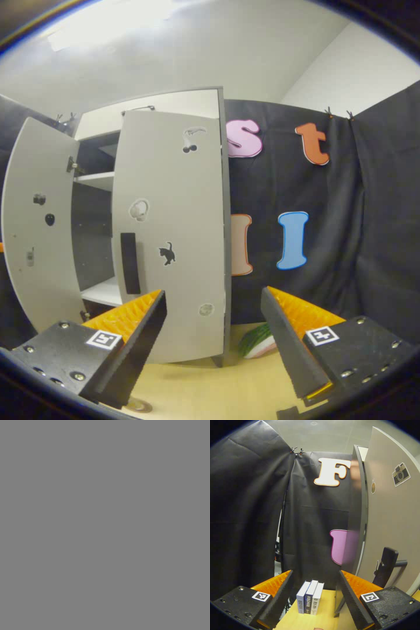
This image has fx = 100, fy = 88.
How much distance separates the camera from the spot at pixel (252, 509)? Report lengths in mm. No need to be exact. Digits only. 419
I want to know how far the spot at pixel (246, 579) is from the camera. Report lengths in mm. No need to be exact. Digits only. 393
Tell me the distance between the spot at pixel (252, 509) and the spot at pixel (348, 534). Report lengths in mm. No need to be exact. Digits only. 540
